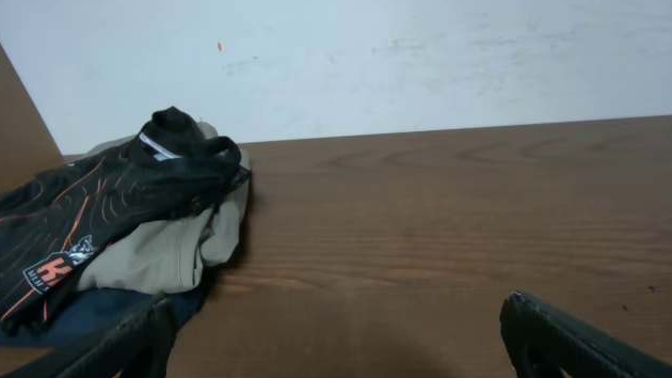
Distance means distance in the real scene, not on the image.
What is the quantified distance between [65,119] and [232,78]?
1.090ft

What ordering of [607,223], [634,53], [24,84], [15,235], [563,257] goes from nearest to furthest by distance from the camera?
[15,235]
[563,257]
[607,223]
[634,53]
[24,84]

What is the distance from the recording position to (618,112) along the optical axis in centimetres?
57.1

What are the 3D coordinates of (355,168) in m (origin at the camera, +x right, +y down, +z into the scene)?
(0.029, -0.031, 0.516)

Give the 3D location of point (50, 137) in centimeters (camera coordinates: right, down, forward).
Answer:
(-54.5, -9.9, 66.1)

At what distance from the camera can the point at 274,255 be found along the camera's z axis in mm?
368

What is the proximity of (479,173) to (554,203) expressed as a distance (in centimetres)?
10.1

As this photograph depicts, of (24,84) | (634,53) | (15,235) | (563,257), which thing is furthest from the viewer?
(24,84)

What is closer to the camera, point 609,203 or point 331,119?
point 609,203

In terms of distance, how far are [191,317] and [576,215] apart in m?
0.41

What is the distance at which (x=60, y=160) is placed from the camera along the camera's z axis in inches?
26.42

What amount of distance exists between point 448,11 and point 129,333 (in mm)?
563

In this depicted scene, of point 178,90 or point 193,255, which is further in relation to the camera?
point 178,90

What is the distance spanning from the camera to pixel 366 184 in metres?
0.47

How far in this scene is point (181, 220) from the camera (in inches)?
13.10

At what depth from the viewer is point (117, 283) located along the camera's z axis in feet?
0.92

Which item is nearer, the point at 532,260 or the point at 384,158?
the point at 532,260

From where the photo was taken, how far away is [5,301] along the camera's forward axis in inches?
10.08

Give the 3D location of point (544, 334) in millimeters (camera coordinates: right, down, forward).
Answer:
(46, 32, 75)

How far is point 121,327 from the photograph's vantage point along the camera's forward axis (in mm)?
72

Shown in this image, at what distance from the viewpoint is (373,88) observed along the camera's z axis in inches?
22.46

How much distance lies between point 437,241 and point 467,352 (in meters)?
0.13

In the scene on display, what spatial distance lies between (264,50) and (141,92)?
0.23m
